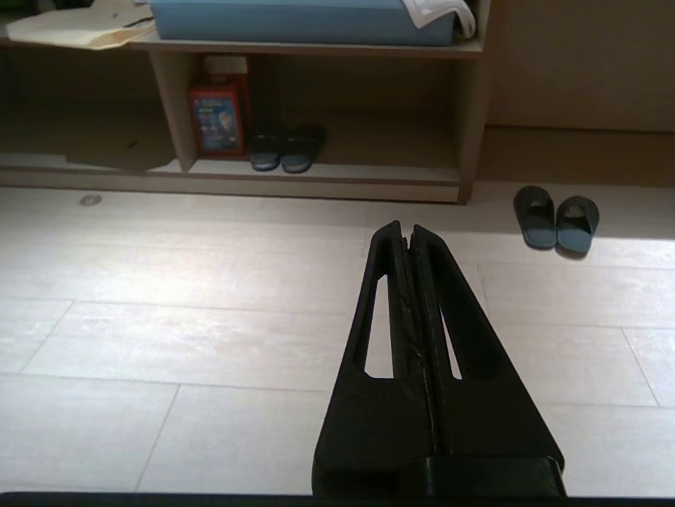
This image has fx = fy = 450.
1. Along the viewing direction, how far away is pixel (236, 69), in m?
1.375 m or so.
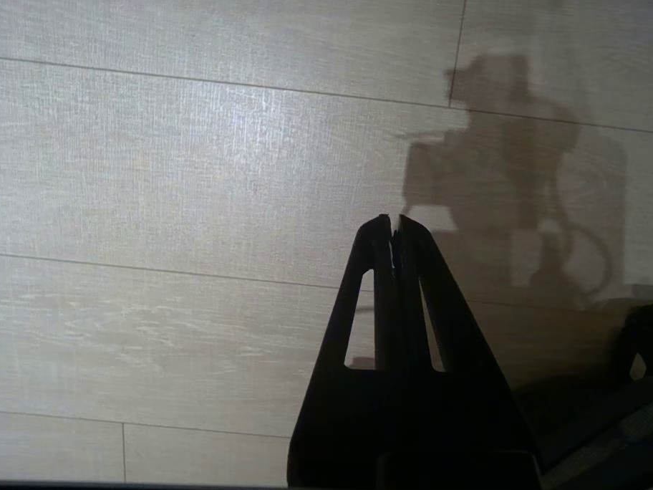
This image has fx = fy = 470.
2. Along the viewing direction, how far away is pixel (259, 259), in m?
0.495 m or so.
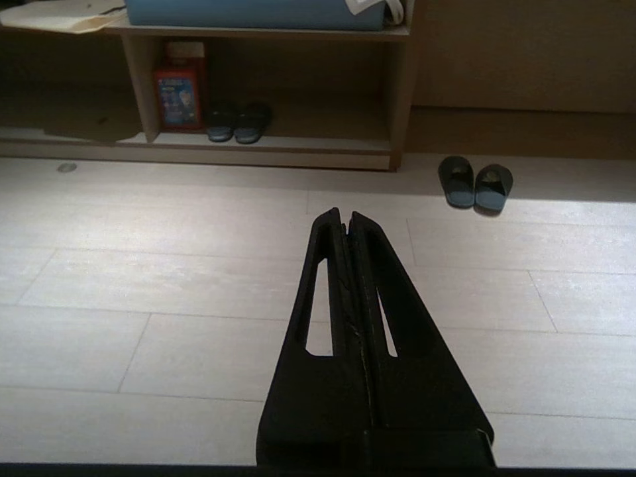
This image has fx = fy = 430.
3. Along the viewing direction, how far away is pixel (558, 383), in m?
0.844 m or so.
